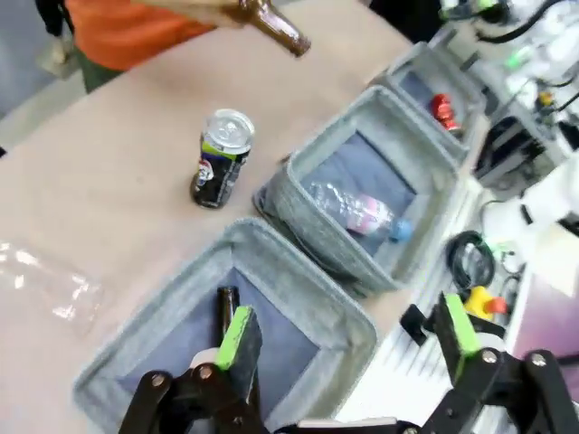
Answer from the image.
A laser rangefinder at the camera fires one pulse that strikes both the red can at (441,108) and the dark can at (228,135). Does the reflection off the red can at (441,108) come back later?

Yes

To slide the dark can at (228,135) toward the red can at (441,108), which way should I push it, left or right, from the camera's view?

Right

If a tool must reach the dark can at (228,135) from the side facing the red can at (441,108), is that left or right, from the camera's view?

Right

